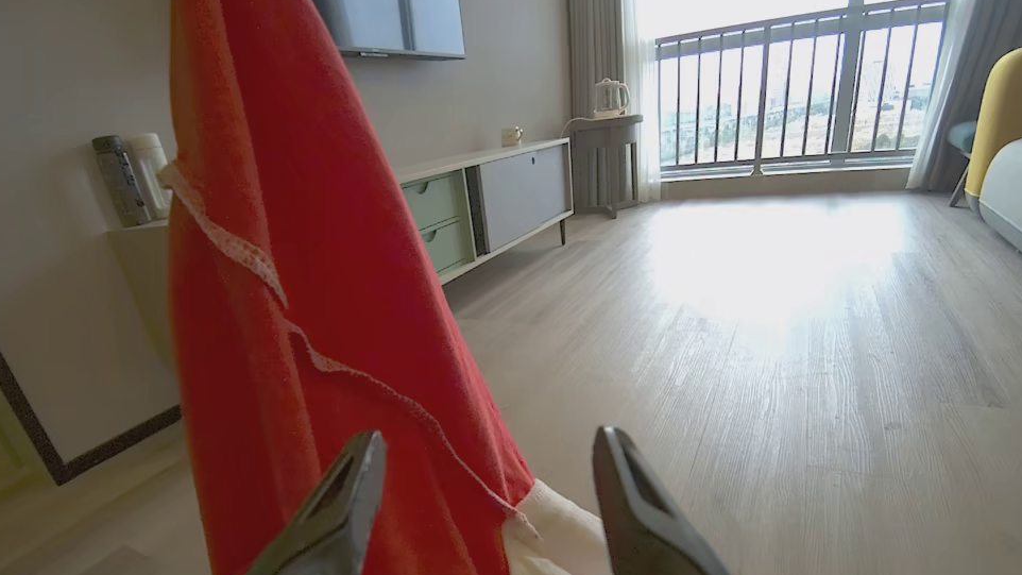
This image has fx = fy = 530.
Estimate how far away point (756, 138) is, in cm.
310.8
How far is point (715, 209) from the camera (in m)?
2.856
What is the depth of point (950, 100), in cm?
246.1
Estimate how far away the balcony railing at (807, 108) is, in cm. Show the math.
Real size ≈ 80.2 cm
Endpoints: (801, 14), (811, 165)
Size in pixels = √((811 - 801)² + (165 - 14)²) = 151 px
Distance = focal length · real size / size in pixels = 530 · 80.2 / 151 = 281.5 cm
